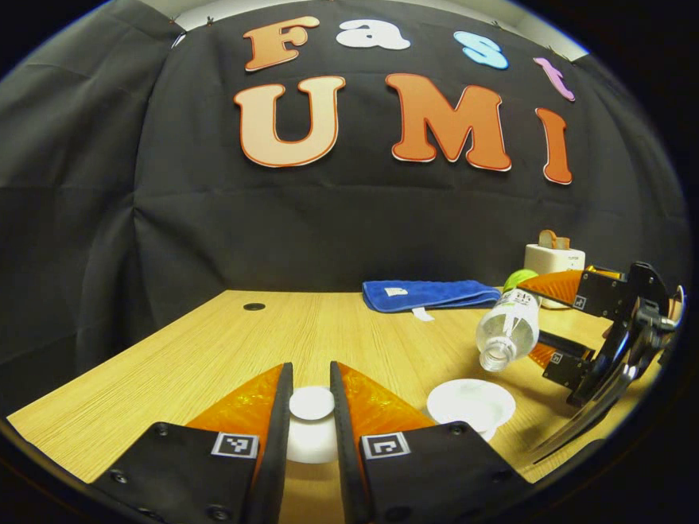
What is the depth value of the white teacup lid near (312,426)?
[A] 16.5 inches
[B] 3.6 inches
[C] 7.7 inches
[D] 35.3 inches
[B]
how far is the wooden tabletop near (244,350) from the folded blue cloth near (432,293) in real life
[A] 18.0 inches
[B] 8.5 inches
[A]
camera to the wooden tabletop near (244,350) distance pls
[A] 14.5 inches
[B] 3.5 inches
[C] 29.7 inches
[D] 7.1 inches
[A]
distance the white teacup lid near (312,426) and the surface at (206,342)
[A] 14.7 inches
[B] 3.9 inches
[C] 7.5 inches
[A]
